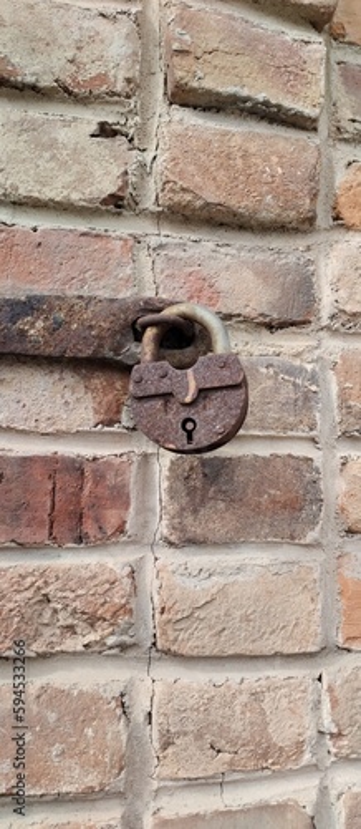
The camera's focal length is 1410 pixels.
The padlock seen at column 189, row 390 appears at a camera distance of 98.9 cm.
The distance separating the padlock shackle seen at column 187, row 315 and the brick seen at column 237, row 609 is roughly 21.9 cm.
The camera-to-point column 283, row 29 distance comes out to 113.1 cm.
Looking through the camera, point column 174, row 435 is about 98.6 cm away.
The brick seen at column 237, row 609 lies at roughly 104.0 cm from the camera.
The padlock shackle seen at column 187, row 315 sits 102.3 cm from the camera.
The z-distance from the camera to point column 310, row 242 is 112.2 cm.
